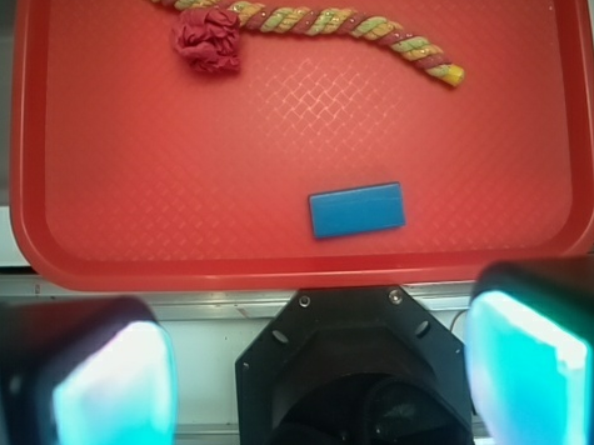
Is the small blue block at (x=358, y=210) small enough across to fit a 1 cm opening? nope
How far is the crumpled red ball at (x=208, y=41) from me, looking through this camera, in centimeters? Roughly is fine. 26 cm
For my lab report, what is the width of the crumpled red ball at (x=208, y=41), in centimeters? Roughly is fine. 4 cm
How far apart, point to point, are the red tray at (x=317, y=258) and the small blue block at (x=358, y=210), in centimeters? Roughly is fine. 4 cm
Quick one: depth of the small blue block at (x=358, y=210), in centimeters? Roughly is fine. 28 cm
